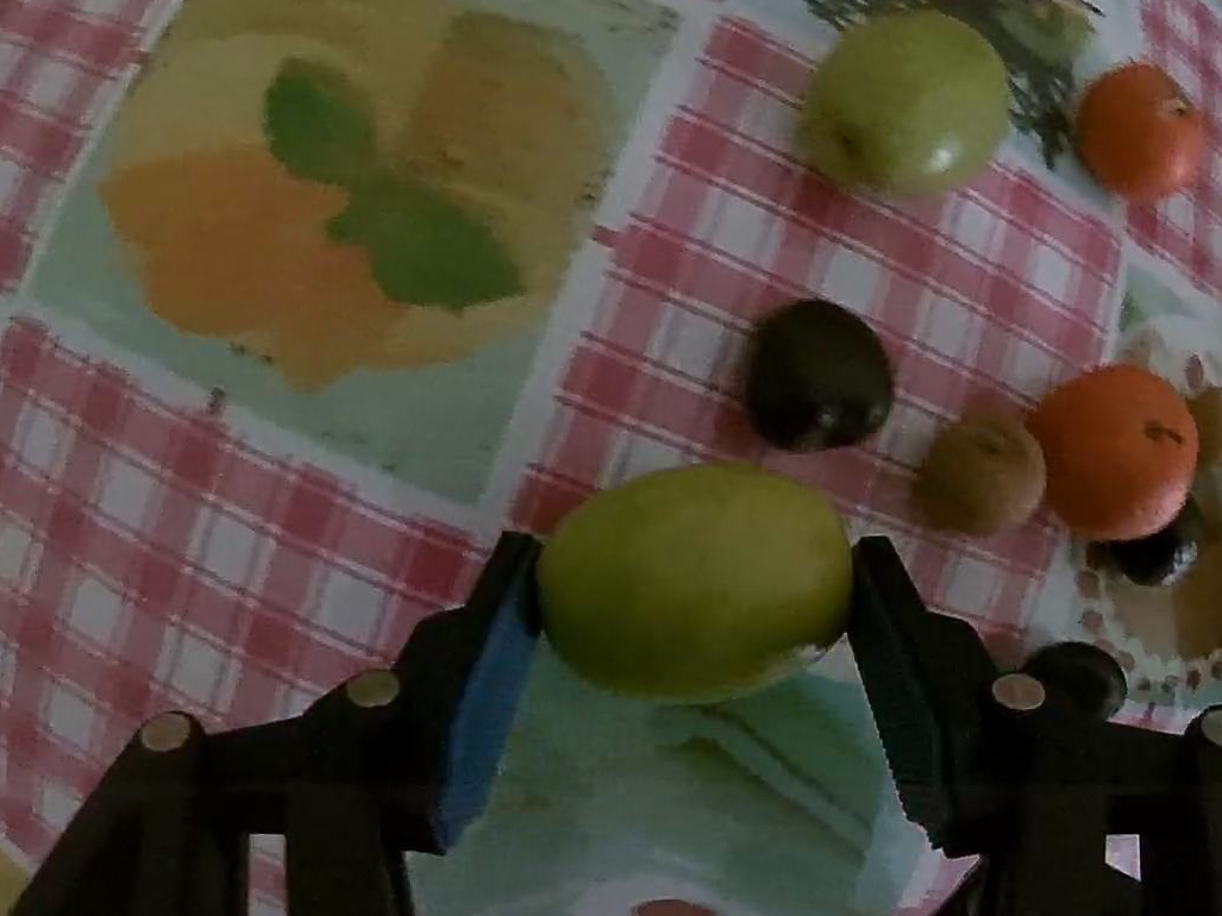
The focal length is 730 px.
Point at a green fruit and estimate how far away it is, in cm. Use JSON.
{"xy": [689, 585], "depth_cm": 9.6}
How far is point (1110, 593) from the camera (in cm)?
16.1
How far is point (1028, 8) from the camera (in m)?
0.175
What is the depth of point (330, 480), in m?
0.123
